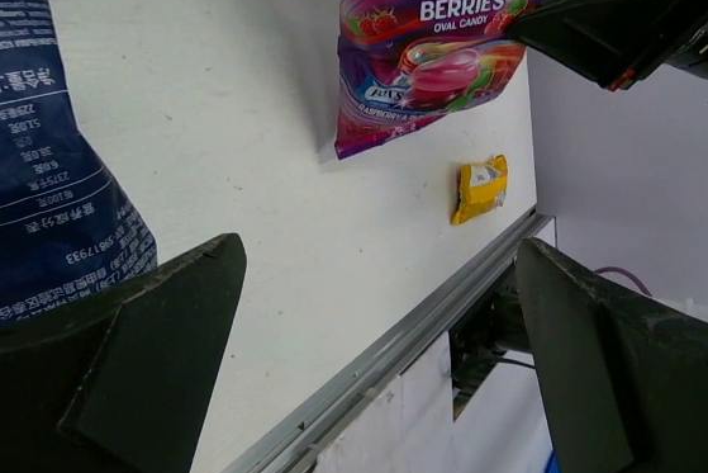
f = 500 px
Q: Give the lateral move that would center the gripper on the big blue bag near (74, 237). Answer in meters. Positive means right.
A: -0.10
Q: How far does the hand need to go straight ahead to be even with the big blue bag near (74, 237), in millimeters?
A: 6
